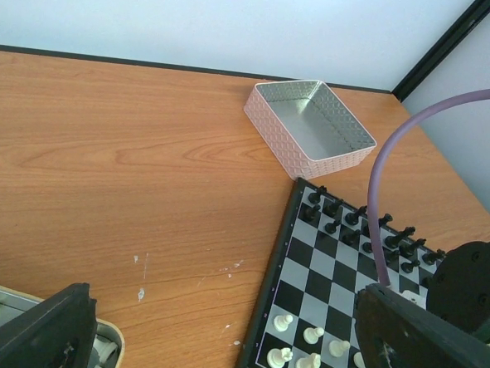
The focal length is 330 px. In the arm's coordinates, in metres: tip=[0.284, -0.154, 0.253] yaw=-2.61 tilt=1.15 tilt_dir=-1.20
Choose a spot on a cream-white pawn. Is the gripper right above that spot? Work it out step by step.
Cream-white pawn: pixel (277, 356)
Where the gripper would land: below the picture
Offset right in the picture ≈ 0.129 m
Offset up in the picture ≈ 0.039 m
Picture right, in the arm's axes = (cos(yaw), sin(yaw)) = (cos(-2.61), sin(-2.61)) = (-0.862, -0.507)
Picture up, in the arm's axes = (-sin(yaw), cos(yaw)) = (0.507, -0.862)
Move = offset right × picture right + offset up × picture up = 0.129 × (-0.862, -0.507) + 0.039 × (0.507, -0.862) = (-0.091, -0.099) m
Goal = tip + move = (0.284, -0.154) + (-0.091, -0.099) = (0.193, -0.253) m
Length of the move = √((-0.091)² + (-0.099)²) = 0.134 m
Lined up (within 0.02 m)? 0.134 ≥ 0.02, so no
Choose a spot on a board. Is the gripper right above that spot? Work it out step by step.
Board: pixel (316, 275)
Where the gripper would land: below the picture
Offset right in the picture ≈ 0.193 m
Offset up in the picture ≈ 0.133 m
Picture right, in the arm's axes = (cos(yaw), sin(yaw)) = (cos(-2.61), sin(-2.61)) = (-0.862, -0.507)
Picture up, in the arm's axes = (-sin(yaw), cos(yaw)) = (0.507, -0.862)
Move = offset right × picture right + offset up × picture up = 0.193 × (-0.862, -0.507) + 0.133 × (0.507, -0.862) = (-0.099, -0.212) m
Goal = tip + move = (0.284, -0.154) + (-0.099, -0.212) = (0.185, -0.366) m
Length of the move = √((-0.099)² + (-0.212)²) = 0.234 m
Lined up (within 0.02 m)? 0.234 ≥ 0.02, so no
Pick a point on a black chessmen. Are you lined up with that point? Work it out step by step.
Black chessmen: pixel (391, 240)
Where the gripper would land: below the picture
Offset right in the picture ≈ 0.324 m
Offset up in the picture ≈ 0.200 m
Picture right, in the arm's axes = (cos(yaw), sin(yaw)) = (cos(-2.61), sin(-2.61)) = (-0.862, -0.507)
Picture up, in the arm's axes = (-sin(yaw), cos(yaw)) = (0.507, -0.862)
Move = offset right × picture right + offset up × picture up = 0.324 × (-0.862, -0.507) + 0.200 × (0.507, -0.862) = (-0.178, -0.337) m
Goal = tip + move = (0.284, -0.154) + (-0.178, -0.337) = (0.106, -0.491) m
Length of the move = √((-0.178)² + (-0.337)²) = 0.381 m
Lined up (within 0.02 m)? 0.381 ≥ 0.02, so no
